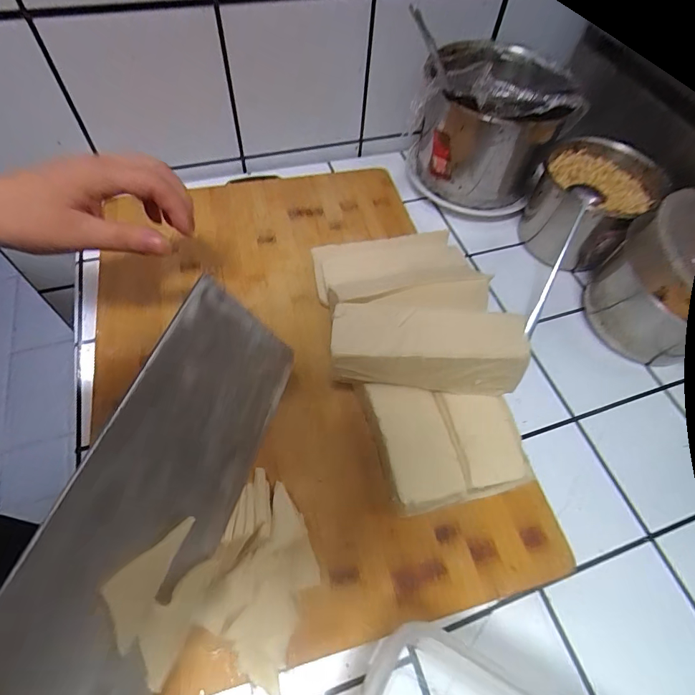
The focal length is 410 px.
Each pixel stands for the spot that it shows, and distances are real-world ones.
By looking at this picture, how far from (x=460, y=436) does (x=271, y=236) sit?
271 mm

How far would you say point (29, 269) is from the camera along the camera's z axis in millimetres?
519

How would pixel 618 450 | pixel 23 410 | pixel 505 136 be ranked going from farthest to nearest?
pixel 23 410
pixel 505 136
pixel 618 450

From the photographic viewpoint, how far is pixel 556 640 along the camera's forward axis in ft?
0.91

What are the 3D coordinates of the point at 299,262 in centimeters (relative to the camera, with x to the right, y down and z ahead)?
(-4.7, -8.3, 40.5)

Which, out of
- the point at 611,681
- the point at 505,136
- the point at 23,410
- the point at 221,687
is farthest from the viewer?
the point at 23,410

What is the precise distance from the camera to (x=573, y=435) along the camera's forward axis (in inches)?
13.92

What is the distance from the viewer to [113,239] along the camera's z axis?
0.26 m

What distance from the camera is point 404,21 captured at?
0.50 m

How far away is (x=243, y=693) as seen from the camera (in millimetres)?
252

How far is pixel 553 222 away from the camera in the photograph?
44.2cm

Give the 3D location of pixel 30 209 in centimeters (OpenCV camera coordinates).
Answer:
(-18.5, -8.1, 24.1)

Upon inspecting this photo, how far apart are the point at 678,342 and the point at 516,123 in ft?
0.81

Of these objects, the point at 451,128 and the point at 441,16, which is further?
the point at 441,16

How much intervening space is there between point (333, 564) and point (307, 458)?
0.07 meters

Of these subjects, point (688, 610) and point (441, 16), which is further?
point (441, 16)

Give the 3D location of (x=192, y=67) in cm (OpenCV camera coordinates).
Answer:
(-15.0, -27.0, 39.8)

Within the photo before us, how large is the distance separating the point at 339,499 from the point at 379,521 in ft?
0.10

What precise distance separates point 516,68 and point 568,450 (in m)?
0.42

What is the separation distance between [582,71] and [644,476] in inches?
20.62

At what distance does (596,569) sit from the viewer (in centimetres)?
30.0

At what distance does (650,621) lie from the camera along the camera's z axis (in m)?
0.29

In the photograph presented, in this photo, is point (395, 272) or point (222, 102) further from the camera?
point (222, 102)
